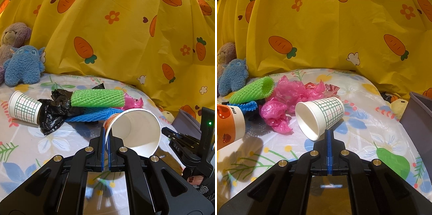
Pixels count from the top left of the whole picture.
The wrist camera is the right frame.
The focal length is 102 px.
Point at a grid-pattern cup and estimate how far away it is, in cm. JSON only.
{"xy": [321, 115], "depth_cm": 15.0}
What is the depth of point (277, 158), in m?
0.142
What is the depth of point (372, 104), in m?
0.270
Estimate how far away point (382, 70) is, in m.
0.432
